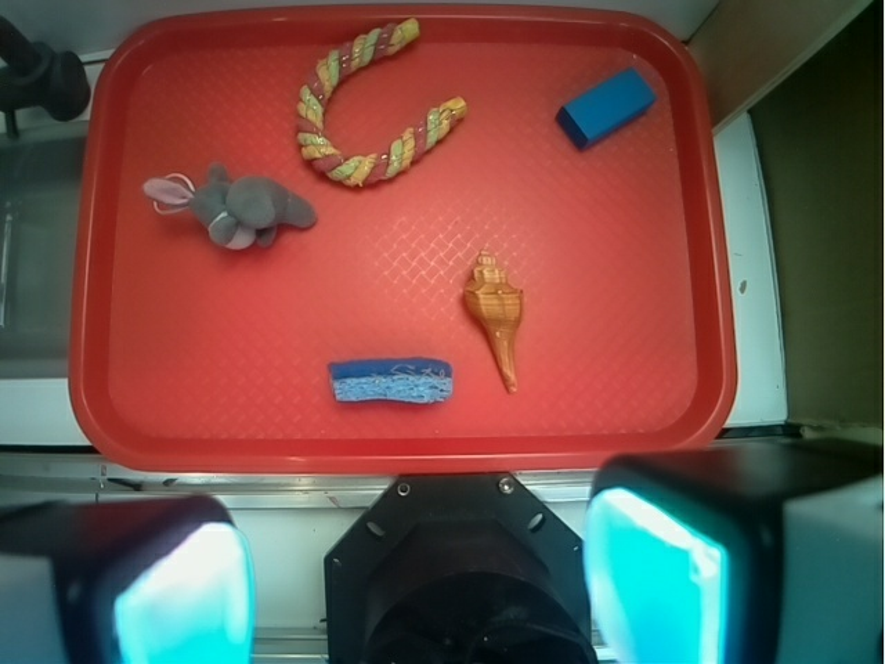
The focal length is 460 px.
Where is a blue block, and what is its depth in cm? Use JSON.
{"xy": [607, 105], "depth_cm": 29.8}
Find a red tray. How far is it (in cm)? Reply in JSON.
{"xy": [415, 448], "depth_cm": 27.2}
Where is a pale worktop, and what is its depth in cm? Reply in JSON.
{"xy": [754, 277], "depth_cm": 30.4}
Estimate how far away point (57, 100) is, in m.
0.289
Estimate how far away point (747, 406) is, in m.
0.295
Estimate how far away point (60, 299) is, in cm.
29.8
